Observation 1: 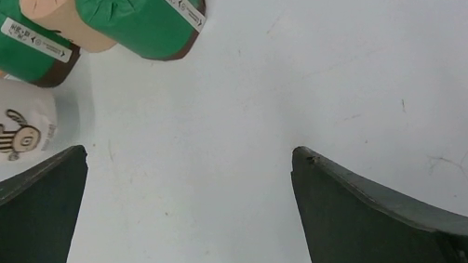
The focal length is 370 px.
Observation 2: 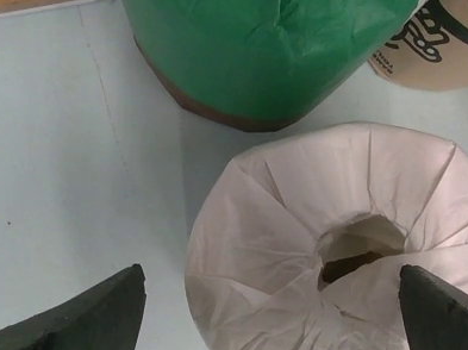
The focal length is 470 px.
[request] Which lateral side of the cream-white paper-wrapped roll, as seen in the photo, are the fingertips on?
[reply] Left
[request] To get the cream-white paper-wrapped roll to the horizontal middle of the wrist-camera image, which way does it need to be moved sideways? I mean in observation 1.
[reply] Right
